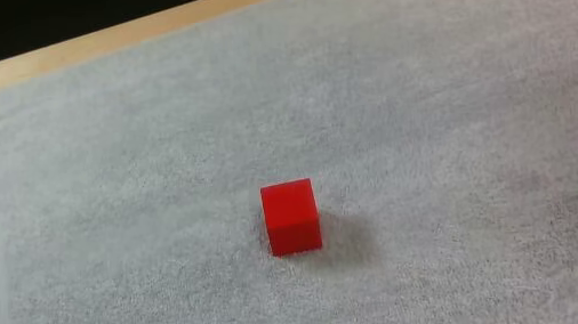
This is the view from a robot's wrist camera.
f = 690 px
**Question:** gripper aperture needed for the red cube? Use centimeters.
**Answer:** 3.9

